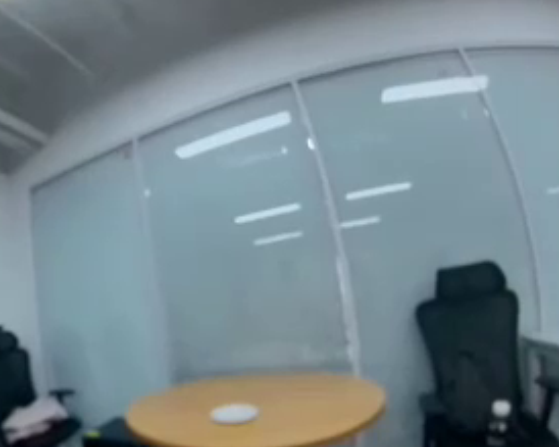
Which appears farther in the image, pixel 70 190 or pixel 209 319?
pixel 70 190

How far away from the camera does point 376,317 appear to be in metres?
1.634

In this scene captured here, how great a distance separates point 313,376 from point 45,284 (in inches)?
78.77

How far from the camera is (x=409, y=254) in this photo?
5.579 ft

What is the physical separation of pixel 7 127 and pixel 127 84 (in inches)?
41.79

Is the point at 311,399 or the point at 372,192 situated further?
the point at 372,192

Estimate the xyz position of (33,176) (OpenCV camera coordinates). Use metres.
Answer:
(-1.969, -0.527, 2.075)

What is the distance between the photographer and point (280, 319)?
167.2 cm

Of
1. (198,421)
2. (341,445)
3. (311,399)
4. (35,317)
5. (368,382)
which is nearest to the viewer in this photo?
(198,421)

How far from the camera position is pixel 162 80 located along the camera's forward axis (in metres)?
2.115

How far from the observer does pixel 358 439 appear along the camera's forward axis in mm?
1489

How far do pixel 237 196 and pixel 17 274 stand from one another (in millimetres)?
1851

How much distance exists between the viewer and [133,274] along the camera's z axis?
1.799m

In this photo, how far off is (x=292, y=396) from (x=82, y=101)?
2.579 m

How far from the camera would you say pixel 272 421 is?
2.752 feet

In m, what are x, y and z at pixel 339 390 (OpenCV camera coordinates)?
(0.273, 0.620, 1.150)

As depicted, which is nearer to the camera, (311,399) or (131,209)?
(311,399)

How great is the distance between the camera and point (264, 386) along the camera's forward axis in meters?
1.295

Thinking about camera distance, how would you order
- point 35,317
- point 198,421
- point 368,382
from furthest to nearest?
1. point 35,317
2. point 368,382
3. point 198,421

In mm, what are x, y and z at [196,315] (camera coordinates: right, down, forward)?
(-456, 526, 1705)

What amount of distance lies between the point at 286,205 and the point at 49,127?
2.084 metres

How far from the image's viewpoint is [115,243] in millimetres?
1859

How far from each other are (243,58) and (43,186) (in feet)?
5.892
